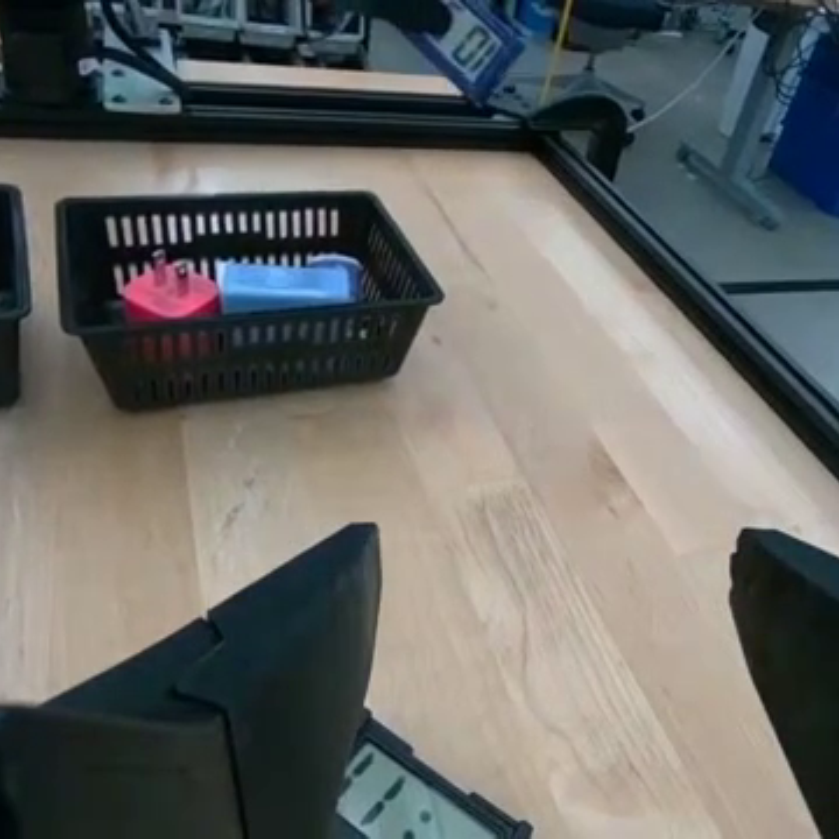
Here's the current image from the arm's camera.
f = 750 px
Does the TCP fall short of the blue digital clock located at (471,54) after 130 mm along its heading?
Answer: Yep
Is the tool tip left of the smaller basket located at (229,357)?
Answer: Nope
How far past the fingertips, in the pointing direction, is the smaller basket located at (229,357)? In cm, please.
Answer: Roughly 20.9 cm
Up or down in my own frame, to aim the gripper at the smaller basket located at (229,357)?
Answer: Down
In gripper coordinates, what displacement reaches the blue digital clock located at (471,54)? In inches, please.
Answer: Left 0.6 in, up 3.7 in, forward 11.7 in
